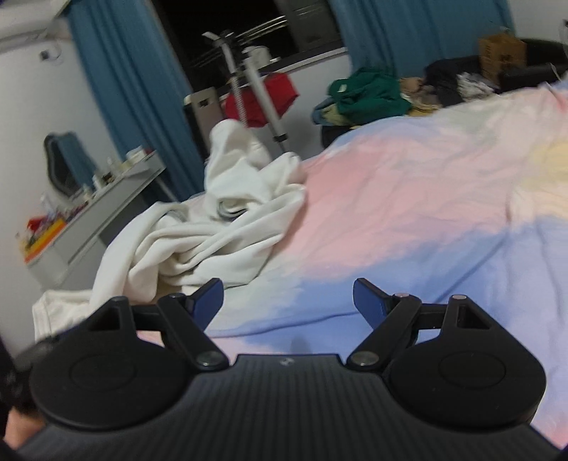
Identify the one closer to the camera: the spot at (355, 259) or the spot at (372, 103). the spot at (355, 259)
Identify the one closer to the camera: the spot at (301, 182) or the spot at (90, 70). the spot at (301, 182)
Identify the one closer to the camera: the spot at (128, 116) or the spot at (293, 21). the spot at (293, 21)
